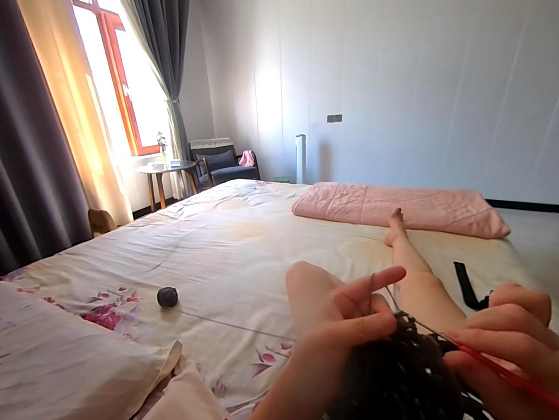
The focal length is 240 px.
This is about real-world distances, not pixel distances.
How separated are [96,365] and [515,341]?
0.633 meters

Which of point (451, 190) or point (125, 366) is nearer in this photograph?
point (125, 366)

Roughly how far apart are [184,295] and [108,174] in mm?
1940

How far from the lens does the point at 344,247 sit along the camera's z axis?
1.018 m

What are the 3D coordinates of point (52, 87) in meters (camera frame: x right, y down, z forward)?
(-1.702, -0.919, 1.819)

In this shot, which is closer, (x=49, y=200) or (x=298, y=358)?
(x=298, y=358)

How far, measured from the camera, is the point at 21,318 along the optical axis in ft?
1.981

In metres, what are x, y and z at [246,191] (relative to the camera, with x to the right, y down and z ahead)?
(-0.241, -0.136, 1.745)

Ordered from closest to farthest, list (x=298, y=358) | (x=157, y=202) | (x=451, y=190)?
(x=298, y=358), (x=451, y=190), (x=157, y=202)

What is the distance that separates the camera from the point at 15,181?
163.4 cm

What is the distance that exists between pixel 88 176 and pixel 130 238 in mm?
1323

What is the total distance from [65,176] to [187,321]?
1.929 meters

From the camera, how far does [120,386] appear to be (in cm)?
46.6

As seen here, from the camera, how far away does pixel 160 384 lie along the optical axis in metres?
0.513

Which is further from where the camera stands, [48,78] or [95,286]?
[48,78]

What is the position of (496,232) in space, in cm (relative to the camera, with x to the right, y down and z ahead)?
(89.5, 9.3, 100.0)

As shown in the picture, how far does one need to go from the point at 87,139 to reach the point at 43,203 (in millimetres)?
602

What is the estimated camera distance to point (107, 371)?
0.462m

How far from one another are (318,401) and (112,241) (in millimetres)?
1177

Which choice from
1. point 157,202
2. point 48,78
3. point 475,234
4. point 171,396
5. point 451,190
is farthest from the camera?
point 157,202

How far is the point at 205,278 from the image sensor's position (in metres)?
0.875

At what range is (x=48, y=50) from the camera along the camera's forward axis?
1753 mm

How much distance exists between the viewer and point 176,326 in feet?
2.210
